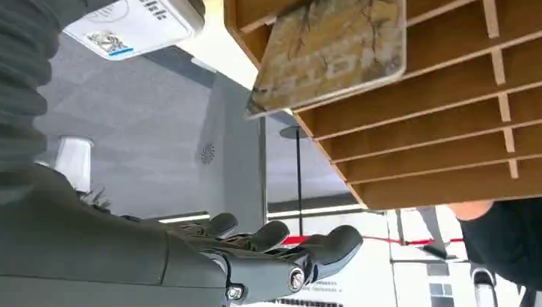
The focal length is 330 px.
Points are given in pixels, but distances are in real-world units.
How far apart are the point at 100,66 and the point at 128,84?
0.192 metres

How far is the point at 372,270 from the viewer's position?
492.4cm

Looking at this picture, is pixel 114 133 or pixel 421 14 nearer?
pixel 421 14

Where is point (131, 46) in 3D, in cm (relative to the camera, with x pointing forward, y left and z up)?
(21.7, 9.3, 7.2)

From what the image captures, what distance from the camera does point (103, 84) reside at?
180.1cm

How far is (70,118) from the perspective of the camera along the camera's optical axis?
7.239 ft

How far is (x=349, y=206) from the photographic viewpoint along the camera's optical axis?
5093 millimetres

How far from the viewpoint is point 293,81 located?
0.344 feet

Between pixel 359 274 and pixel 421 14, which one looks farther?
pixel 359 274

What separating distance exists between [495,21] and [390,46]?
0.066 metres

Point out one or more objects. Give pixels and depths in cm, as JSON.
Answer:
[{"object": "card", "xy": [335, 42], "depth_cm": 10.4}]

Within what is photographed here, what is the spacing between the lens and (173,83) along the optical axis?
1.820 meters

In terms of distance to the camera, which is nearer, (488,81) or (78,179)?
(488,81)

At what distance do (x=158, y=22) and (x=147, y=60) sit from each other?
5.082ft

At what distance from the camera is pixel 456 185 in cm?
21.4

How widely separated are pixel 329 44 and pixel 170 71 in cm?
172.4

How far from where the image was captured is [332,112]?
0.640 ft

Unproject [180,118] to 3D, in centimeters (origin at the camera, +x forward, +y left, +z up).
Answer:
(229.3, 63.9, 24.4)
